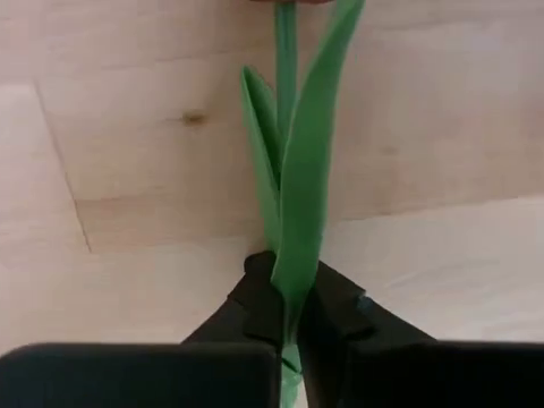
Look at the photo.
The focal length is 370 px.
What's the camera depth reading for the spot at (x=476, y=111), in cm? No need to be exact.
~9 cm

distance from camera to the spot at (x=295, y=331), in cm? No need to be exact.
~9 cm

depth of the spot at (x=14, y=107)
Measure in cm. No need to be exact.
~8 cm

is the spot at (x=171, y=146) closer than 4 cm to the camera
no

I need the actual distance from the spot at (x=387, y=315) to the spot at (x=328, y=96), not the on-screen one. Measure in cm. No need to be exact.
~5 cm

What is the distance between the camera and the spot at (x=328, y=96), in cm? No need to be exact.
~8 cm

What distance separates the spot at (x=212, y=288) from the camera, in cm? No need to be exact.
~10 cm

